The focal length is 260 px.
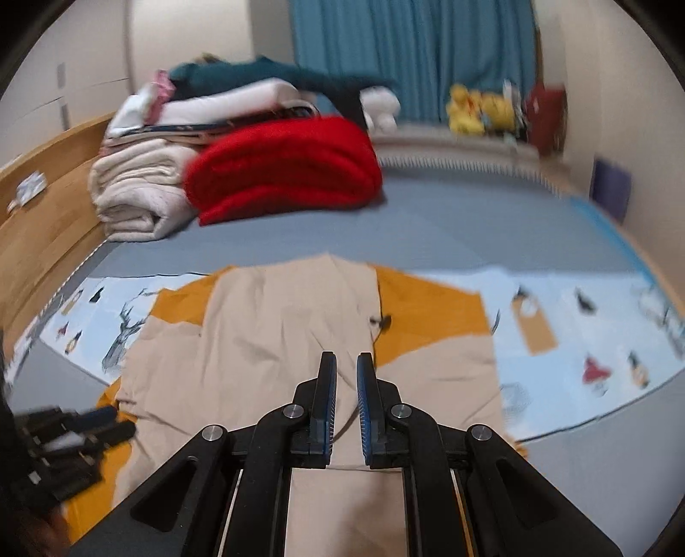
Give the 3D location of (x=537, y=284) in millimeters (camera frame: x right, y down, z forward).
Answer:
(370, -12, 408)

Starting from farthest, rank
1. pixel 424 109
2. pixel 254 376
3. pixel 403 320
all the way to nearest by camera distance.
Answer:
1. pixel 424 109
2. pixel 403 320
3. pixel 254 376

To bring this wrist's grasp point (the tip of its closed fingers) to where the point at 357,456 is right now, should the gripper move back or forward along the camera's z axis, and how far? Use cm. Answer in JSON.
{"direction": "forward", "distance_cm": 10.6}

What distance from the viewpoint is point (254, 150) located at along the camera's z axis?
0.563 metres

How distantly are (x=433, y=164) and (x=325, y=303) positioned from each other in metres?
0.942

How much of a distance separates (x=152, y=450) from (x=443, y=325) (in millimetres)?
434

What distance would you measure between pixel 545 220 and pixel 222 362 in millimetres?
872

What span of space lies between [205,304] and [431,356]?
368 mm

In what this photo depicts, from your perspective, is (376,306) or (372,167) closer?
(376,306)

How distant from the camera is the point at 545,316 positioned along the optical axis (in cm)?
34.8

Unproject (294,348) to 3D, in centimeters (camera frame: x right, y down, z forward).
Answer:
(-6.4, 7.7, 34.0)

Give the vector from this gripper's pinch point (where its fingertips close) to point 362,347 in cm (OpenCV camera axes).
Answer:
(2.3, 3.5, 19.9)

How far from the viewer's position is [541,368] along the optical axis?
0.926 ft

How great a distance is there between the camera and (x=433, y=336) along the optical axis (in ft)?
1.128

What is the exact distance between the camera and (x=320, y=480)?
0.216m

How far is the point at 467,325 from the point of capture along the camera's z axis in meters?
0.348

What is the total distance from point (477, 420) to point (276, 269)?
38.0 centimetres

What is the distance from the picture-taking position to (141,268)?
0.603 metres

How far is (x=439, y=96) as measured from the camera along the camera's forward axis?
1273 millimetres

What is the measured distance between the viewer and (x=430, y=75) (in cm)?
119.8

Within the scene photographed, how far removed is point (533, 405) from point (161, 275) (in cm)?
79.6

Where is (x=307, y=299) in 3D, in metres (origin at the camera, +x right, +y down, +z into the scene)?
(-0.053, 0.013, 0.387)

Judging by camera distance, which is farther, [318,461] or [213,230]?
[213,230]

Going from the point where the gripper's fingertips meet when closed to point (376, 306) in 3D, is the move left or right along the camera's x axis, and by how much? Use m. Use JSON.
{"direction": "right", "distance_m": 0.046}

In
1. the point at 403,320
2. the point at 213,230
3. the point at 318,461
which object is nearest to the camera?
the point at 318,461

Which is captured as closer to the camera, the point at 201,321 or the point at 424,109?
the point at 201,321

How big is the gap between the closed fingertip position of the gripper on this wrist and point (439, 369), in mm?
218
